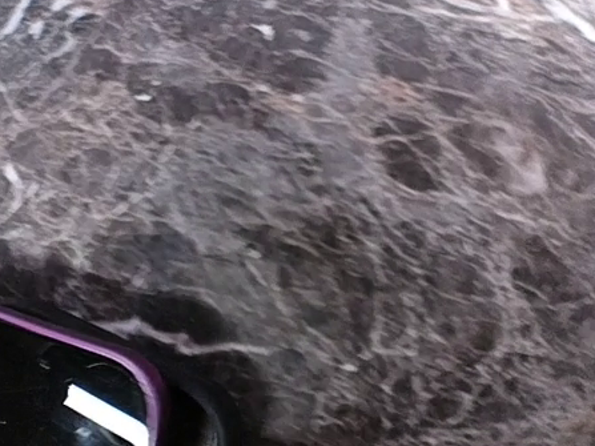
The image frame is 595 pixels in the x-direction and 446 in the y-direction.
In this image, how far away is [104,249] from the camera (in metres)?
0.106

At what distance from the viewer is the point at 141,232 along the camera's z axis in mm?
106

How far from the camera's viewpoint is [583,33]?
0.327 feet

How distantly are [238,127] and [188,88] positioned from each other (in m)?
0.018

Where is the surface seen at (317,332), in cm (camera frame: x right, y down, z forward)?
(0.4, 2.4, 9.7)

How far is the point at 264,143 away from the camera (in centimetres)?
10.5

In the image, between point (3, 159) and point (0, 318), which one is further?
point (3, 159)

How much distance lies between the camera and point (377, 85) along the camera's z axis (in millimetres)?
104

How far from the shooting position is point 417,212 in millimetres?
99

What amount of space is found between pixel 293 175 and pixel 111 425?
0.067 m

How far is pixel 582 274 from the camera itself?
0.092 meters

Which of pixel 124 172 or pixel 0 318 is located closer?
pixel 0 318

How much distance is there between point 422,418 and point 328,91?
0.255 feet

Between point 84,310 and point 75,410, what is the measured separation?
29mm

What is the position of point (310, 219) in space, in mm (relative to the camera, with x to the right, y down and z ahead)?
(3, -1, 101)

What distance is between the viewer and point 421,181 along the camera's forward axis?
0.326ft

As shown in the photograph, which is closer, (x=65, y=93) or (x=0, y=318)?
(x=0, y=318)

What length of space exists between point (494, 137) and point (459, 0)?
0.126 ft

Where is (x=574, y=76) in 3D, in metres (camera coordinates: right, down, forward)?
(0.071, -0.038, 0.098)

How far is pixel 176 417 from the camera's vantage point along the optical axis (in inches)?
3.43

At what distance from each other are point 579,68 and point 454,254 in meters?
0.061
